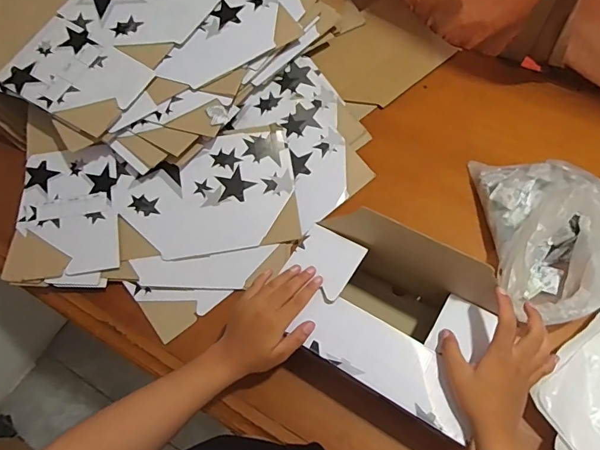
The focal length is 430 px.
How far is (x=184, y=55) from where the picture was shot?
27.57 inches

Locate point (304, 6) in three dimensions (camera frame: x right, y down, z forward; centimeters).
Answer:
(0.8, -39.0, 75.1)

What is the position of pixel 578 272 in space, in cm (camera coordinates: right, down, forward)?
(37.3, 6.3, 56.2)

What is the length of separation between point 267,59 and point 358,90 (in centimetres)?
17.5

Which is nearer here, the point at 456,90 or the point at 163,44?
the point at 163,44

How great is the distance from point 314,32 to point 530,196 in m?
0.460

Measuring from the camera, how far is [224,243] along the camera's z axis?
26.49 inches

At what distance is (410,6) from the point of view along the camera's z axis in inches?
33.40

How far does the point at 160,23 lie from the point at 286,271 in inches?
18.65

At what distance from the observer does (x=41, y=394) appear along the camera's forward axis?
143.2 cm

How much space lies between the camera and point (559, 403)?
51.0 cm

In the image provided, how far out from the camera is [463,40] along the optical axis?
0.835 metres

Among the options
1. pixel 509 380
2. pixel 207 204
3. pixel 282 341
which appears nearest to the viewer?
pixel 509 380

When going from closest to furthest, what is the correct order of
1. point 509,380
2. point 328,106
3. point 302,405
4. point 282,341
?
point 509,380, point 282,341, point 302,405, point 328,106

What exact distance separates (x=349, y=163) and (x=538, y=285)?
0.338 m

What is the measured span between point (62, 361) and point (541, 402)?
1460 millimetres

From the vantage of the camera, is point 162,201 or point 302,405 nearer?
point 302,405

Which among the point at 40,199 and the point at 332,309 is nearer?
the point at 332,309

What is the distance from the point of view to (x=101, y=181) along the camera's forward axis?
0.690m

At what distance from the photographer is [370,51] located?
0.799 metres

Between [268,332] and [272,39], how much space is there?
1.607 feet

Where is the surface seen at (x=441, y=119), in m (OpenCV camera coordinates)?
(0.252, -0.189, 0.749)

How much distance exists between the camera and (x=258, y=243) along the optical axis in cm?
66.9
